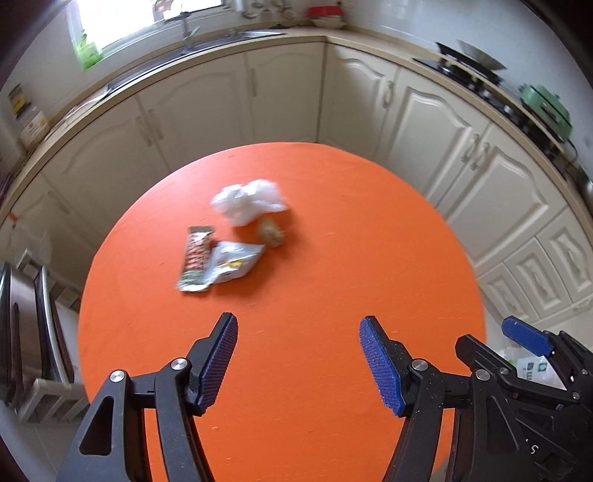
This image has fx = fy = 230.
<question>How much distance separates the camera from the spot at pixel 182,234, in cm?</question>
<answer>~30.3 centimetres</answer>
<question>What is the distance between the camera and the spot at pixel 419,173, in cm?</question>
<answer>~92.5 centimetres</answer>
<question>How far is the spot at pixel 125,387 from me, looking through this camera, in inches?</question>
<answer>~2.2 inches</answer>
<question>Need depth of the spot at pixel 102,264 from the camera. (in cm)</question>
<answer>~28.1 centimetres</answer>
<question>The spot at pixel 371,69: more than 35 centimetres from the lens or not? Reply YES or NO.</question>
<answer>YES</answer>
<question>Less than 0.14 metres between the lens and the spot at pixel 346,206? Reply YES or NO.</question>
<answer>NO</answer>
